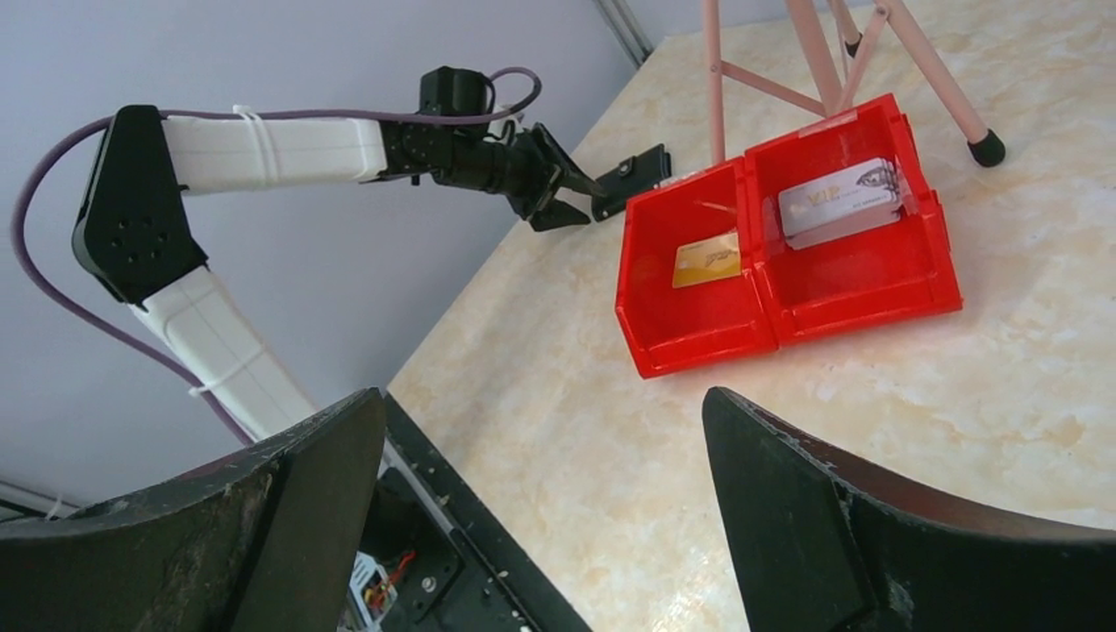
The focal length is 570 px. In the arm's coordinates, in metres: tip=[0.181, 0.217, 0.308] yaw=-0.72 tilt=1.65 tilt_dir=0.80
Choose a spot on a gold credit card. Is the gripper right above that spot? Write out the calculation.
Gold credit card: pixel (707, 260)
Where the gripper would land: below the picture
Gap right in the picture ≈ -0.005 m
Gap up in the picture ≈ 0.349 m
Picture right, in the arm's axes = (cos(yaw), sin(yaw)) = (cos(-0.72), sin(-0.72)) = (0.752, -0.659)
Picture up, in the arm's axes = (-sin(yaw), cos(yaw)) = (0.659, 0.752)
Move = gap right × picture right + gap up × picture up = -0.005 × (0.752, -0.659) + 0.349 × (0.659, 0.752) = (0.226, 0.266) m
Target = tip + move = (0.181, 0.217) + (0.226, 0.266) = (0.407, 0.483) m
Length of the move = √(0.226² + 0.266²) = 0.349 m
Lined up (within 0.02 m)? 0.349 ≥ 0.02, so no
